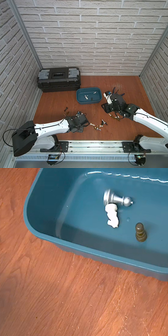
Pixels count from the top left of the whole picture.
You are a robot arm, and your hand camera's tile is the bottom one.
Question: Which of the dark pawn located at (140,232) and the silver pawn located at (116,198) is at the front, depth-wise?
Answer: dark pawn

Question: Check which of point (116,231) and point (59,217) is farther from the camera.
Answer: point (59,217)

Question: please estimate depth for point (161,220)
Give it in m. Roughly is fine. Digits only.
Answer: 0.28

